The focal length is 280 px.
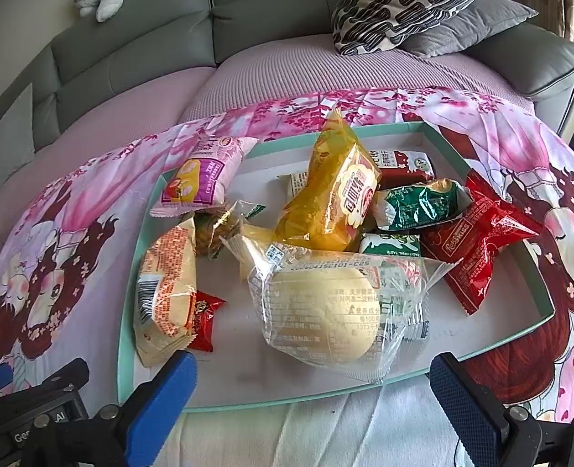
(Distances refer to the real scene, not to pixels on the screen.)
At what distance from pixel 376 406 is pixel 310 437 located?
1.69 inches

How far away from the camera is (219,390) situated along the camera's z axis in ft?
0.514

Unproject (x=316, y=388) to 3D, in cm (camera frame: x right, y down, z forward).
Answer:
(1.6, 9.1, 14.7)

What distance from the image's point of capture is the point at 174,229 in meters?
0.195

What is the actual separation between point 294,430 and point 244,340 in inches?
2.68

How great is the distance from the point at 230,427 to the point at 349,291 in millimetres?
114

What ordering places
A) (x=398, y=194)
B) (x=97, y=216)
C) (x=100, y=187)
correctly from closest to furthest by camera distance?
(x=398, y=194) < (x=97, y=216) < (x=100, y=187)

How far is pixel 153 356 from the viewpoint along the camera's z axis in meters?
0.163

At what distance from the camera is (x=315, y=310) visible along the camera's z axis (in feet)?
0.357

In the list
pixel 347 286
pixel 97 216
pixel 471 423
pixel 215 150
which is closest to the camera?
pixel 471 423

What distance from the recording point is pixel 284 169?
282 mm

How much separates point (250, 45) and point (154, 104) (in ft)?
1.401

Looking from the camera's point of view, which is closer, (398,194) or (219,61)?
(398,194)

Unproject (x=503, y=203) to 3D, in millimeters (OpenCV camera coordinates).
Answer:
(147, -27, 151)

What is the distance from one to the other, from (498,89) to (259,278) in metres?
0.643

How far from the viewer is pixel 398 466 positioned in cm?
10.5

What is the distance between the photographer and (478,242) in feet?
0.476

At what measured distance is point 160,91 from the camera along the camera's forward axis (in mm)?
679

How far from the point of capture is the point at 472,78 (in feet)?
1.396

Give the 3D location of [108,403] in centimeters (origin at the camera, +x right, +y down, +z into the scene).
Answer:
(-14.6, 12.6, 15.9)

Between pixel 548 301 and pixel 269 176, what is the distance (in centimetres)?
26.4

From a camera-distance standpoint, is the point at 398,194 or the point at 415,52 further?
the point at 415,52

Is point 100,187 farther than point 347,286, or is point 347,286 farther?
point 100,187
